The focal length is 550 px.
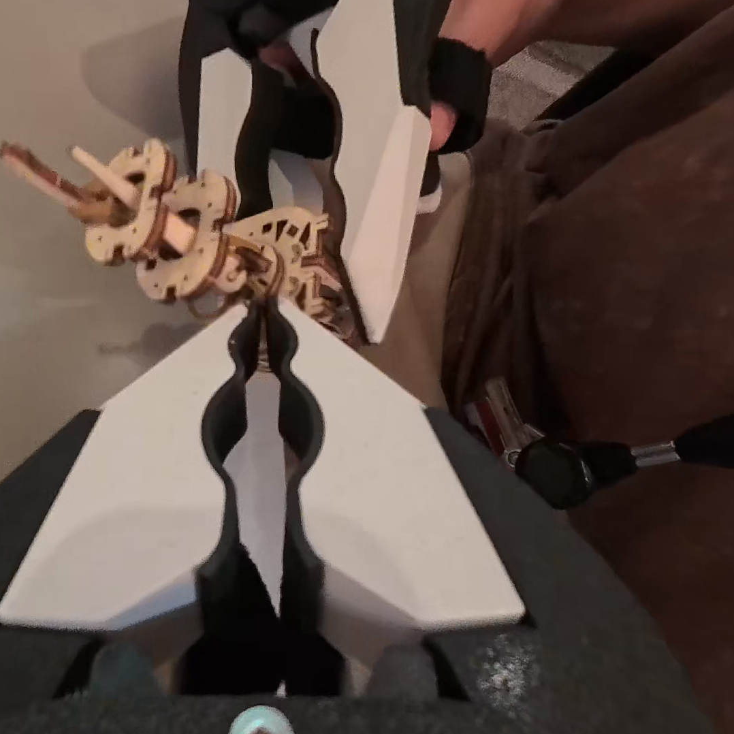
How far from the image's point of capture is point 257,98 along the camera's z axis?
177mm

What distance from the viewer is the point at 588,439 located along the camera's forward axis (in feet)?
0.959

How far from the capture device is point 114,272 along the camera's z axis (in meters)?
0.196

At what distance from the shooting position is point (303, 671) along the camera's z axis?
0.690 feet

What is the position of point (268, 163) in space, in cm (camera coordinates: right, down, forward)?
(-3.8, -7.3, 19.4)

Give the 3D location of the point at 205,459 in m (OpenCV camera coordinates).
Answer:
(-0.026, 0.014, 0.082)

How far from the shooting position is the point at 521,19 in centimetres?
21.6

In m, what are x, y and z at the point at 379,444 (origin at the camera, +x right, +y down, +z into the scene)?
(0.001, 0.013, 0.092)

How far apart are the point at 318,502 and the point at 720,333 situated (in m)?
0.223

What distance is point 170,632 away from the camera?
6.5 centimetres

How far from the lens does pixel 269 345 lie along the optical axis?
4.95 inches

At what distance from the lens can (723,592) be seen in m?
0.234

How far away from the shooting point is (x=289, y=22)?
0.183 metres
